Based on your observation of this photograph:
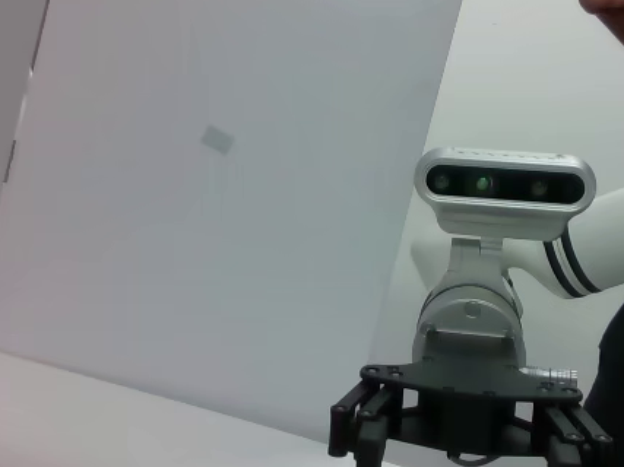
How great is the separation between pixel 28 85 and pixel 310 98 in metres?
0.284

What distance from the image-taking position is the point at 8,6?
2.768 feet

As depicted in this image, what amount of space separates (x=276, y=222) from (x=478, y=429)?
0.485 meters

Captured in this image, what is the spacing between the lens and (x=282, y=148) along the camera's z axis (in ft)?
2.881

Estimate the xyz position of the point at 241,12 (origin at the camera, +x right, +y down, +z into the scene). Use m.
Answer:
(-0.068, -0.217, 0.880)

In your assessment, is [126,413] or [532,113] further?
[532,113]

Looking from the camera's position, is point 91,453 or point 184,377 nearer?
point 91,453

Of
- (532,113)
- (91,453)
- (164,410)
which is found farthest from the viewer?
(532,113)

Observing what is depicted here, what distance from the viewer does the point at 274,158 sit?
880 millimetres

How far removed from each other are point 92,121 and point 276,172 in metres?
0.192

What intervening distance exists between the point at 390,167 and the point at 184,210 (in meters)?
0.209

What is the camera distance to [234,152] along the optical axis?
885 mm

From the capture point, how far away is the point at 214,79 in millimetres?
885

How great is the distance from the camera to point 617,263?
0.667 m

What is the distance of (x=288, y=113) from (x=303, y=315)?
0.201 m

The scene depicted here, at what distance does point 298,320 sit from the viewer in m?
0.882

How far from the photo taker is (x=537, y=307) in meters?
2.174

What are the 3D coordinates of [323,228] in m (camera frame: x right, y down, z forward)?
(0.011, -0.005, 0.876)

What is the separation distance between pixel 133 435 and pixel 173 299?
0.563 feet

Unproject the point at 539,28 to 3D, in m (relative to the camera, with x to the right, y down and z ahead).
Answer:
(0.522, -0.471, 2.032)

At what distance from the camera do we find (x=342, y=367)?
2.882ft

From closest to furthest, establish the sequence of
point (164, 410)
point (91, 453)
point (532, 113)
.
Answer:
point (91, 453) < point (164, 410) < point (532, 113)

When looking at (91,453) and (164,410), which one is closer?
(91,453)
